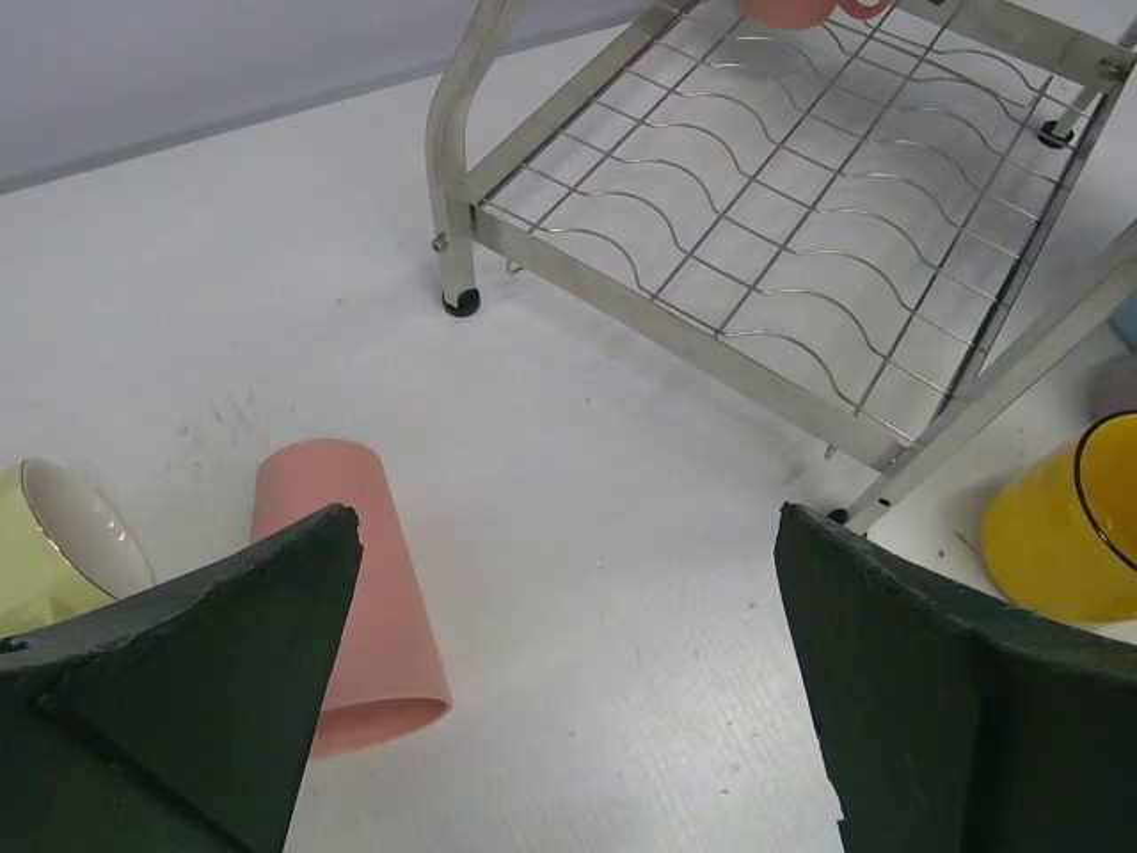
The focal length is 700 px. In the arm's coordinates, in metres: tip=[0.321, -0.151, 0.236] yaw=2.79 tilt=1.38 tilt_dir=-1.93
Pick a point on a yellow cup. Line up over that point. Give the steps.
Yellow cup: at (1059, 528)
Spot straight below the gripper: (551, 682)
Gap right in the picture ~ 0.226 m
Gap up in the picture ~ 0.057 m
Picture right, in the arm's axes = (cos(yaw), sin(yaw)) = (cos(2.79), sin(2.79)) = (-0.939, 0.344)
Picture up, in the arm's axes = (-sin(yaw), cos(yaw)) = (-0.344, -0.939)
Move = gap right * picture right + gap up * picture up = 0.226 * (-0.939, 0.344) + 0.057 * (-0.344, -0.939) = (-0.232, 0.024) m
Target = tip + move = (0.321, -0.151) + (-0.232, 0.024) = (0.089, -0.127) m
Distance to move = sqrt((-0.232)**2 + 0.024**2) = 0.233 m
Lined up before the move (within 0.02 m)? 0.233 >= 0.02, so no
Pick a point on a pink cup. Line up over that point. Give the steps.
Pink cup: at (388, 692)
Spot straight below the gripper: (551, 682)
Gap right in the picture ~ -0.064 m
Gap up in the picture ~ -0.017 m
Picture right, in the arm's axes = (cos(yaw), sin(yaw)) = (cos(2.79), sin(2.79)) = (-0.939, 0.344)
Picture up, in the arm's axes = (-sin(yaw), cos(yaw)) = (-0.344, -0.939)
Move = gap right * picture right + gap up * picture up = -0.064 * (-0.939, 0.344) + (-0.017) * (-0.344, -0.939) = (0.066, -0.006) m
Target = tip + move = (0.321, -0.151) + (0.066, -0.006) = (0.387, -0.157) m
Distance to move = sqrt(0.066**2 + (-0.006)**2) = 0.066 m
Lined up before the move (within 0.02 m)? 0.066 >= 0.02, so no
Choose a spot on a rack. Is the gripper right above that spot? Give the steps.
Rack: at (819, 208)
Spot straight below the gripper: (551, 682)
Gap right in the picture ~ 0.176 m
Gap up in the picture ~ 0.309 m
Picture right, in the arm's axes = (cos(yaw), sin(yaw)) = (cos(2.79), sin(2.79)) = (-0.939, 0.344)
Picture up, in the arm's axes = (-sin(yaw), cos(yaw)) = (-0.344, -0.939)
Move = gap right * picture right + gap up * picture up = 0.176 * (-0.939, 0.344) + 0.309 * (-0.344, -0.939) = (-0.272, -0.230) m
Target = tip + move = (0.321, -0.151) + (-0.272, -0.230) = (0.049, -0.381) m
Distance to move = sqrt((-0.272)**2 + (-0.230)**2) = 0.356 m
Lined up (within 0.02 m)? 0.356 >= 0.02, so no
